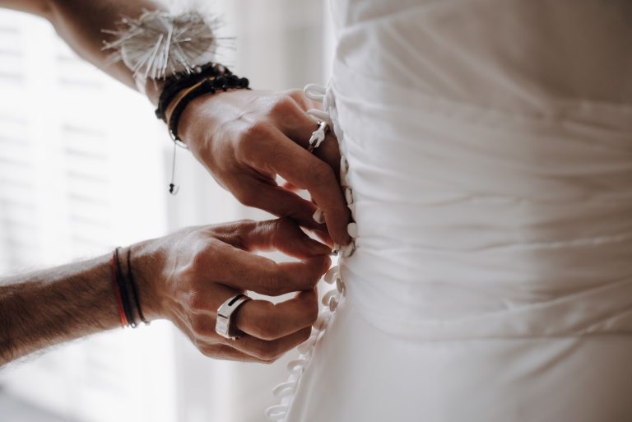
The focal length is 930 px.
1. How long is the black cord bracelet at column 123, row 291 in actual size, in cm?
It's 5.8 centimetres long.
2. Of the silver ring at column 226, row 316 and the black cord bracelet at column 123, row 291, which has the smaller depth?
The silver ring is closer.
